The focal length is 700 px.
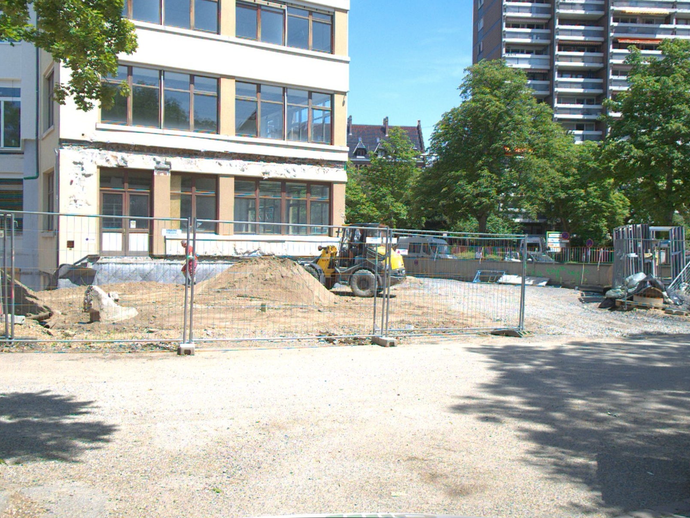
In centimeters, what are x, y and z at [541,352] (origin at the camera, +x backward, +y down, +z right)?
(-1171, 150, 329)

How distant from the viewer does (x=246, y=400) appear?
760 centimetres

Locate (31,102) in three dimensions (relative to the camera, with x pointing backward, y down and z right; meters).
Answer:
(-32.58, -6.98, -14.71)

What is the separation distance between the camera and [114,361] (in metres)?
9.92

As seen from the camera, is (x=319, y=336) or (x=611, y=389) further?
(x=319, y=336)

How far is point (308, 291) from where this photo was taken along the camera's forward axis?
2166 centimetres

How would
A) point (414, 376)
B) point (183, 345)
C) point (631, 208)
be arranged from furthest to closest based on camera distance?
1. point (631, 208)
2. point (183, 345)
3. point (414, 376)

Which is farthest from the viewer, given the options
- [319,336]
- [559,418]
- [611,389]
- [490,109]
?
[490,109]

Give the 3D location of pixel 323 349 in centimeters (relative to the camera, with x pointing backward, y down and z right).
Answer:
(-1162, 144, -36)

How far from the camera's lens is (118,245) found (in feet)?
95.6

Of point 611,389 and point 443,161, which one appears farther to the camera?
point 443,161

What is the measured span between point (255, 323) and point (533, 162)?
2876cm

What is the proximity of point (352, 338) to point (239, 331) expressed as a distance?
7.17 ft

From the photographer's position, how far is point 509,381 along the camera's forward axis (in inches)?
352

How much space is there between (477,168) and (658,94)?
43.6 feet

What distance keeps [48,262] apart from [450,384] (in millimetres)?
25946

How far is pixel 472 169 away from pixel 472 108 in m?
3.49

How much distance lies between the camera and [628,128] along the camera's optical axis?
107 ft

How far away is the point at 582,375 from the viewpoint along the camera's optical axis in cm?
950

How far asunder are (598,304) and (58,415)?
61.8 feet

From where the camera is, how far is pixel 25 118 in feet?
107

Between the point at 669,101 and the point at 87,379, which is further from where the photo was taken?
the point at 669,101

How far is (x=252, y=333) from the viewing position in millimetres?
13290
